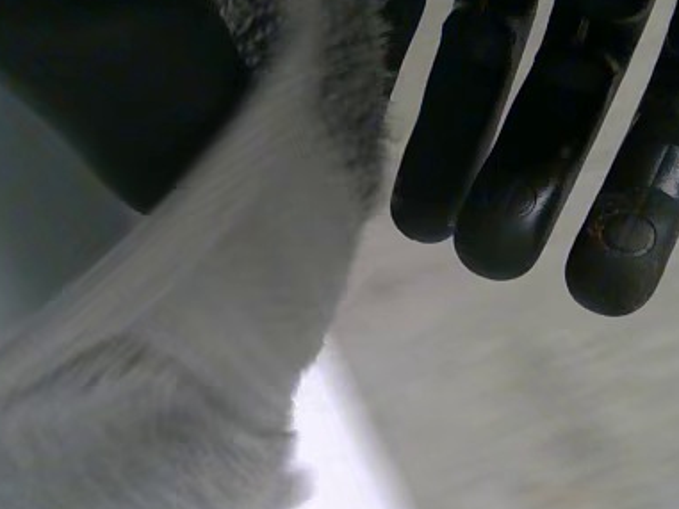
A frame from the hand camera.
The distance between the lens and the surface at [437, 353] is 578 millimeters.
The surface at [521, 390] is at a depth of 552 millimeters.
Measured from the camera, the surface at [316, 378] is 573 millimeters away.
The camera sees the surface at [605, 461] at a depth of 526 millimeters.
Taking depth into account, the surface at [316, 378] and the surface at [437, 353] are 102 millimeters apart.
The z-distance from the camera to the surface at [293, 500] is 446 millimeters.
